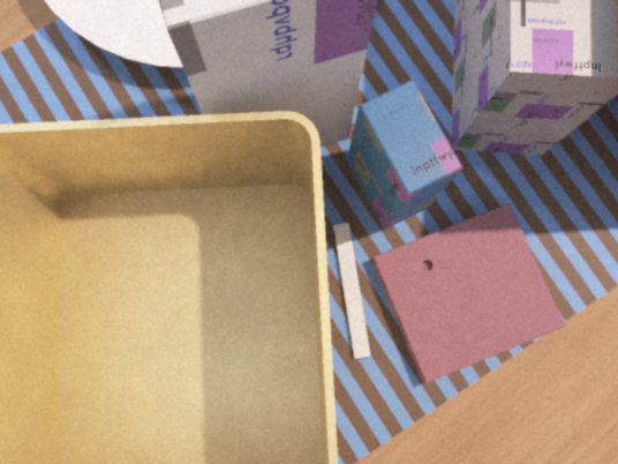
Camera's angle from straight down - 10 deg
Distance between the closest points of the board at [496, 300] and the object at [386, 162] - 0.012 m
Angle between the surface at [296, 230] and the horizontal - 0 deg
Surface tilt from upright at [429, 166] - 90 deg
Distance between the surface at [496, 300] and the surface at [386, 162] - 0.107 m
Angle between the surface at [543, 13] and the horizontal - 0 deg
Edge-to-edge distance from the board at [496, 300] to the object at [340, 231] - 0.009 m
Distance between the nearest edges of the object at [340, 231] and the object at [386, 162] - 0.016 m
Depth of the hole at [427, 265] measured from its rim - 0.004 m
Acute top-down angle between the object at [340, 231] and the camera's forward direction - 11 deg
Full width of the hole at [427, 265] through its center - 0.006 m
